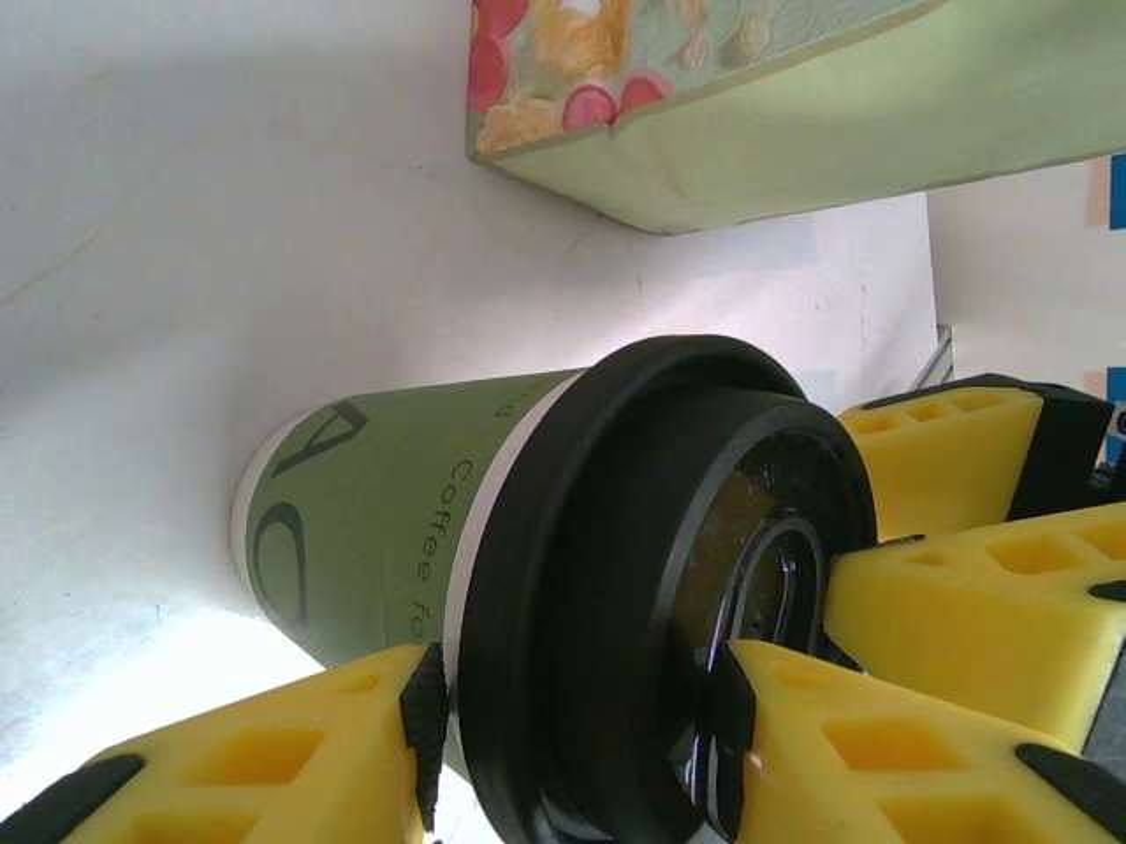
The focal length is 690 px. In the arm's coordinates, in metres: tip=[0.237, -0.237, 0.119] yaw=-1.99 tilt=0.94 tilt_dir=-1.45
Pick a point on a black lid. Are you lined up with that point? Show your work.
Black lid: pixel (599, 581)
Where the gripper would land if it went straight down: (575, 678)
Offset right in the picture ≈ -0.005 m, after correcting for the viewing angle (in raw pixels, the point is right of the landing spot)
Offset up in the picture ≈ 0.015 m
Picture right, in the arm's axes = (cos(yaw), sin(yaw)) = (cos(-1.99), sin(-1.99)) = (-0.407, -0.913)
Picture up, in the arm's axes = (-sin(yaw), cos(yaw)) = (0.913, -0.407)
Move = offset right × picture right + offset up × picture up = -0.005 × (-0.407, -0.913) + 0.015 × (0.913, -0.407) = (0.016, -0.002) m
Goal = tip + move = (0.237, -0.237) + (0.016, -0.002) = (0.253, -0.239) m
Length of the move = √(0.016² + (-0.002)²) = 0.016 m
Lined up (within 0.02 m)? 0.016 < 0.02, so yes
